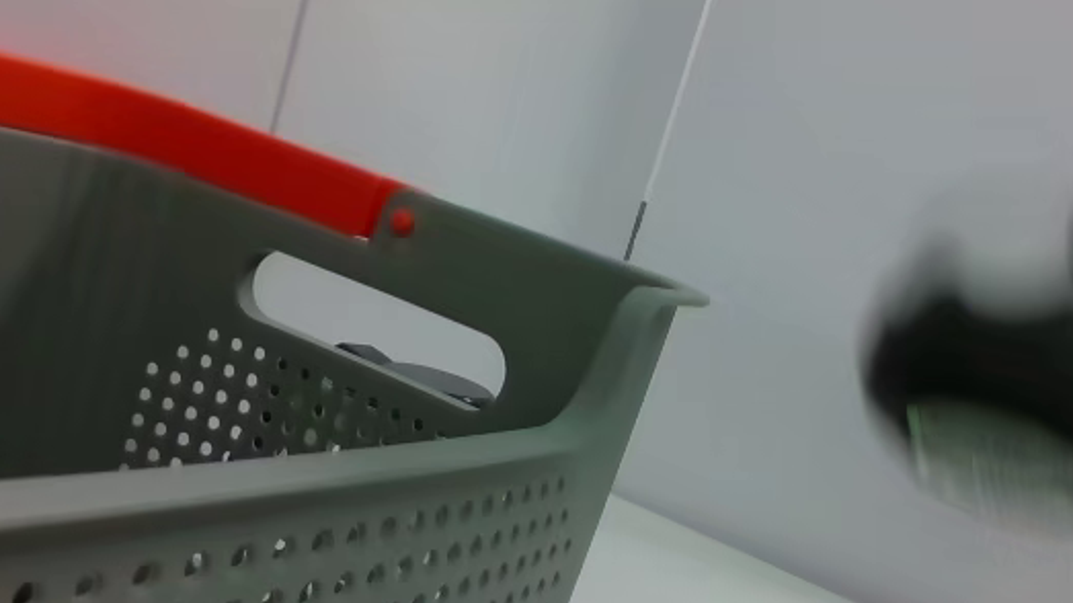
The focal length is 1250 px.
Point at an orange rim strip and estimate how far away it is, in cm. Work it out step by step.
Location: (148, 126)
Edges: (147, 161), (165, 100)
Apparent size = sqrt((165 - 147)^2 + (161 - 100)^2) = 64 px
Actual size: about 2.3 cm
Depth = focal length * actual size / apparent size = 1250 * 2.3 / 64 = 44.9 cm
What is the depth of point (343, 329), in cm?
63.2
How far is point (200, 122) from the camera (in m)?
0.45
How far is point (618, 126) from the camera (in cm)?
80.3
